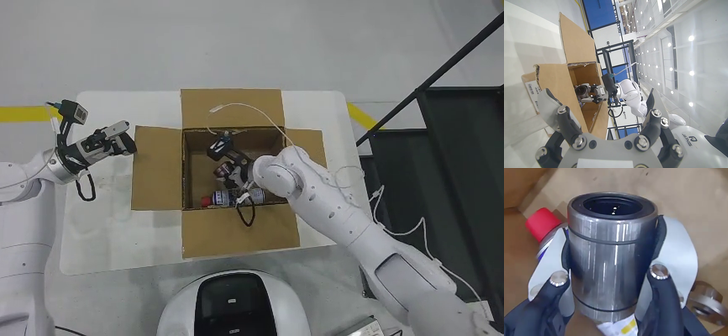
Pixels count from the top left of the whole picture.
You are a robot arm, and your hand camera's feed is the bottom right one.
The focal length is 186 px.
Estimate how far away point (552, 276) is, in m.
0.088
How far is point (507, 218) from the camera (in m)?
0.222
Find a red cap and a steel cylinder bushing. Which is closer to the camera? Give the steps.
Red cap: at (542, 225), depth ~ 19.6 cm
Steel cylinder bushing: at (609, 250), depth ~ 9.3 cm
Comparison: 9.3 < 19.6
Closer: steel cylinder bushing
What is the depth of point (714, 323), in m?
0.207
